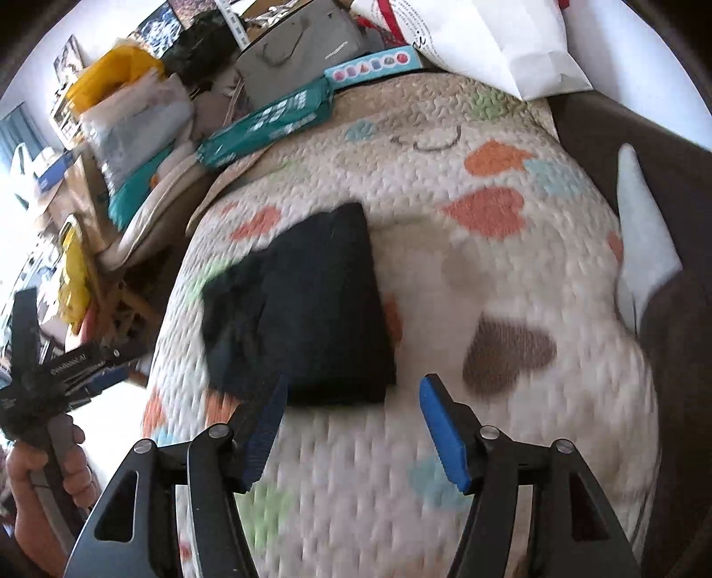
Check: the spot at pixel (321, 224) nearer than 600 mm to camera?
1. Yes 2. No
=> 1. Yes
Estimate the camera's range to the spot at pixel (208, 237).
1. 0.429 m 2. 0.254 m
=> 1. 0.429 m
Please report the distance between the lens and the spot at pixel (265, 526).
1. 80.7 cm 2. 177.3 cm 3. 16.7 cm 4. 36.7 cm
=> 3. 16.7 cm
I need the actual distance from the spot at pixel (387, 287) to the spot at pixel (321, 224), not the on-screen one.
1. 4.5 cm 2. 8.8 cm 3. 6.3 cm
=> 2. 8.8 cm
